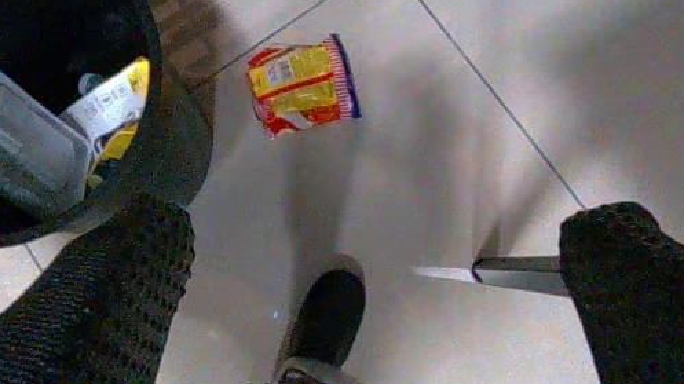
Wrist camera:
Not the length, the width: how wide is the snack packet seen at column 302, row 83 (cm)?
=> 10.9 centimetres wide.
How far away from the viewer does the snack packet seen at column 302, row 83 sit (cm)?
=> Maybe 61.5 centimetres.
